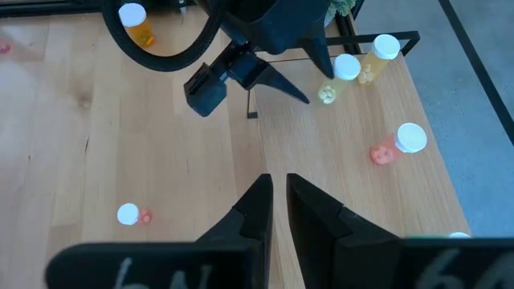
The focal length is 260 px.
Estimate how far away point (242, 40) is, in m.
0.198
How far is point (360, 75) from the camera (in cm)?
30.5
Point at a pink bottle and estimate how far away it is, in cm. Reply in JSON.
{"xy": [405, 141], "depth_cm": 22.6}
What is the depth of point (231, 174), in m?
0.422
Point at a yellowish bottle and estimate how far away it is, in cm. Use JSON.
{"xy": [384, 51], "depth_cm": 26.2}
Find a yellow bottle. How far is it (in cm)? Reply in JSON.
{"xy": [131, 12], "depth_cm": 43.9}
